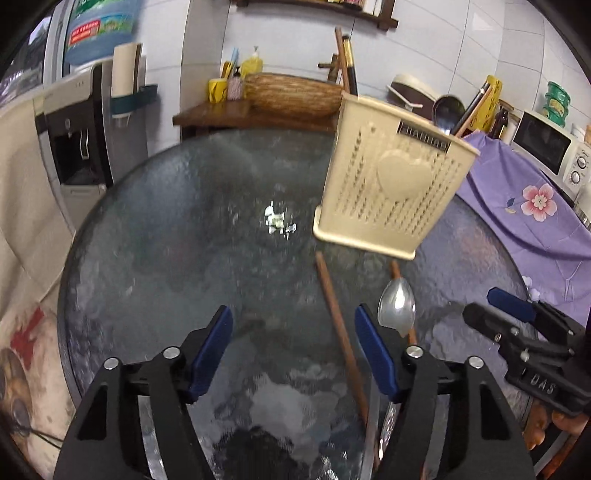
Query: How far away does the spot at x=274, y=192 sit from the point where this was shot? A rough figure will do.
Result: Around 31 centimetres.
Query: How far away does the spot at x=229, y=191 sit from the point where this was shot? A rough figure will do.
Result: Around 30 centimetres.
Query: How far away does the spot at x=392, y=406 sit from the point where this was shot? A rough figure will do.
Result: Around 13 centimetres.
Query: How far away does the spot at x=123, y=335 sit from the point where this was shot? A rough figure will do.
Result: Around 14 centimetres.
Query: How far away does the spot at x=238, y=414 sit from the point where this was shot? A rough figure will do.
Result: Around 12 centimetres.
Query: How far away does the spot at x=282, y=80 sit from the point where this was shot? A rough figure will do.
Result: Around 55 centimetres.
